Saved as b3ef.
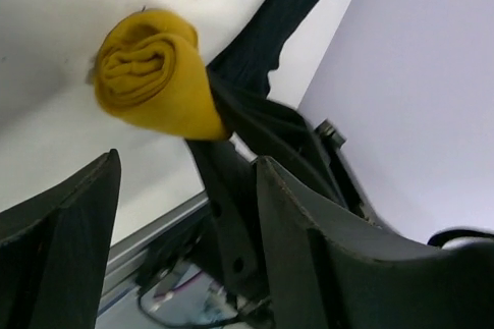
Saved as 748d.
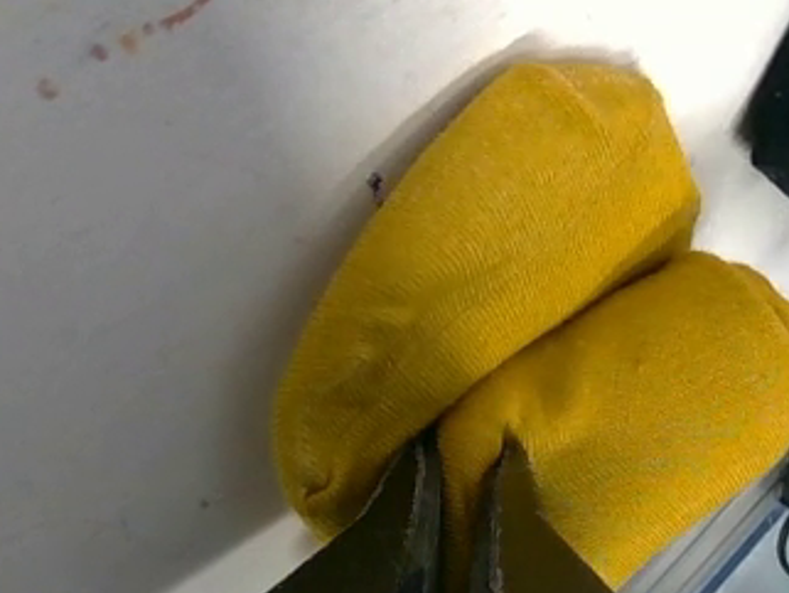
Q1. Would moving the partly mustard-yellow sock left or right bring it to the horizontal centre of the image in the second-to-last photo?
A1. right

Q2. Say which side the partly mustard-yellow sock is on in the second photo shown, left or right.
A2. right

